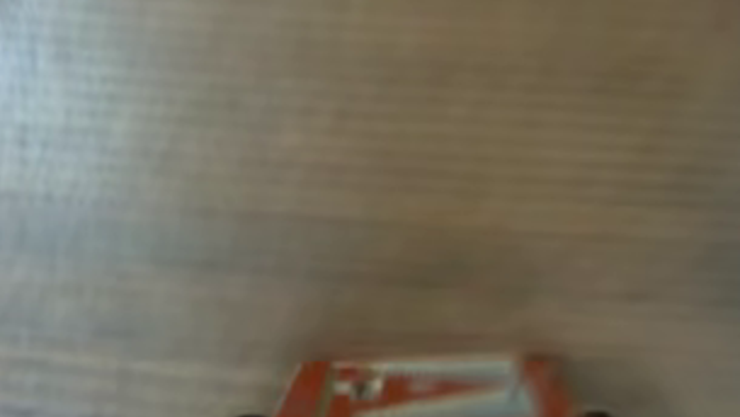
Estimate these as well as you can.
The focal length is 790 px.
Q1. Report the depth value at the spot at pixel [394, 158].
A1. 10 centimetres

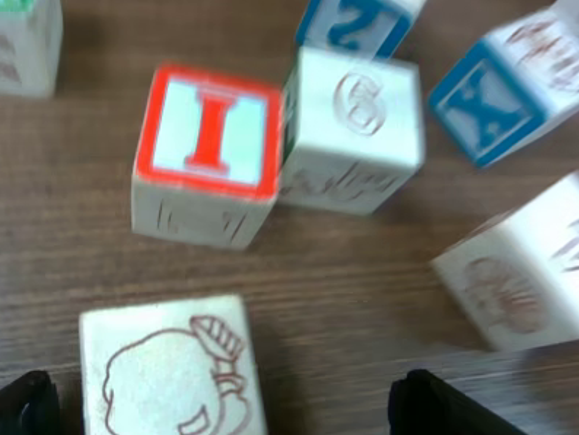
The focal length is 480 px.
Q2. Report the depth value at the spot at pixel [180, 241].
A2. 12 centimetres

